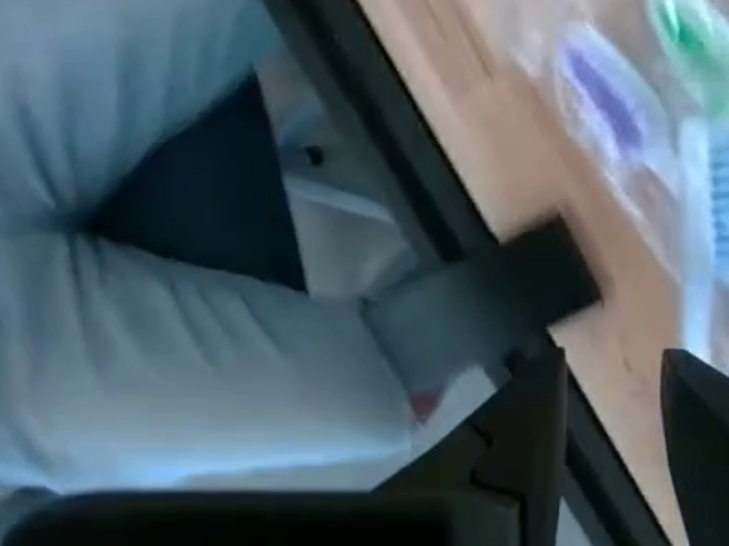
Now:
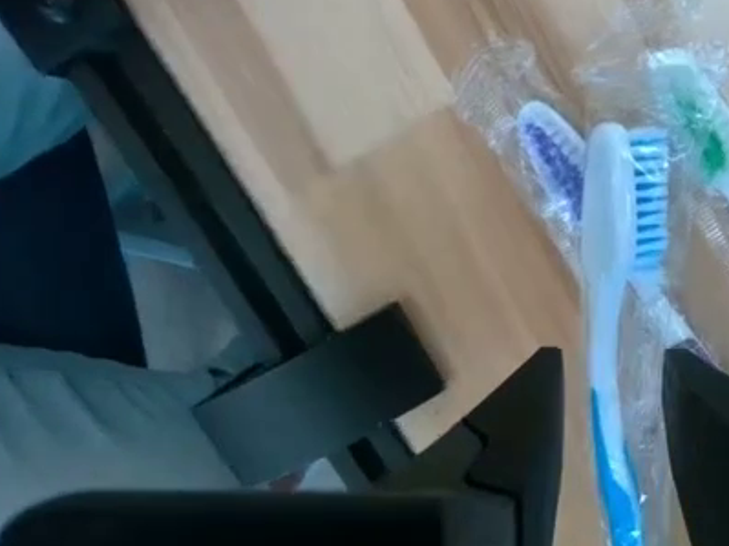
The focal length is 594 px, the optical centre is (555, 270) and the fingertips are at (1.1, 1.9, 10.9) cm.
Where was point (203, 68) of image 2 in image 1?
out of view
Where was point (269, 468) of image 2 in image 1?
[425, 378]
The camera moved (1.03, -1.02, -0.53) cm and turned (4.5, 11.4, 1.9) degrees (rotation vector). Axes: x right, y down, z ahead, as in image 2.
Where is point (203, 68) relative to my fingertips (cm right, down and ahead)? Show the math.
In image 1: out of view, so can't triangulate
Estimated depth ~ 13.2 cm
Right of the camera = (x - centre x) * depth / focal length = (203 - 555) * 13.2 / 594 = -7.8 cm
Down from the camera = (y - centre y) * depth / focal length = (68 - 270) * 13.2 / 594 = -4.5 cm
From the fingertips = (right, down, depth) - fingertips = (-7.8, -4.5, 13.2) - (1.1, 1.9, 10.9) = (-8.9, -6.4, 2.3) cm
Would closing now pinch that exact spot? no
